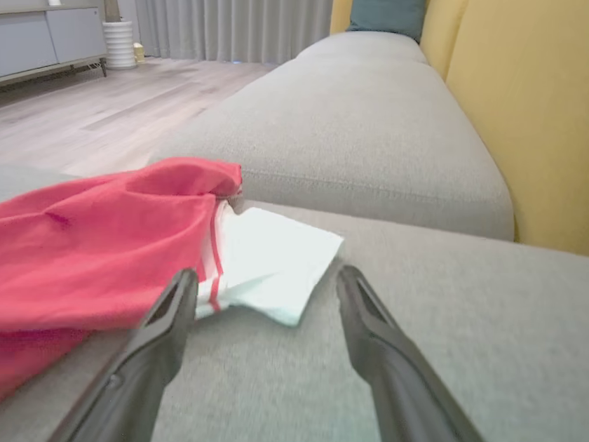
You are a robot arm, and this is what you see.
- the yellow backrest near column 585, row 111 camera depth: 41.3 cm
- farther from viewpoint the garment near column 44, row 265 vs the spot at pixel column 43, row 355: the garment near column 44, row 265
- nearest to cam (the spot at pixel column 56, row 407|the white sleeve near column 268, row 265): the spot at pixel column 56, row 407
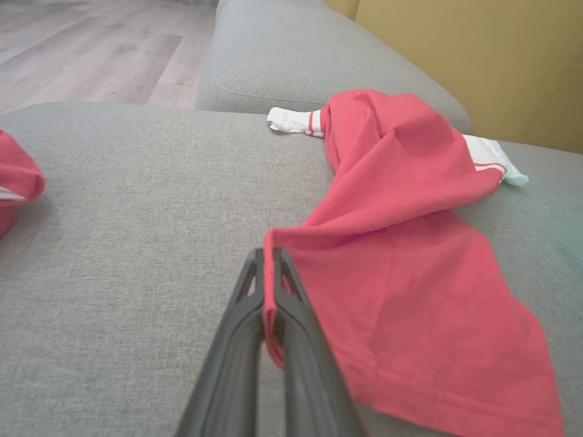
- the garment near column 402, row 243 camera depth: 19.3 cm
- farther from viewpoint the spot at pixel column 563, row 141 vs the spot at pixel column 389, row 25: the spot at pixel column 389, row 25
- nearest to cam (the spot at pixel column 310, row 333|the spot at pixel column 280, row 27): the spot at pixel column 310, row 333
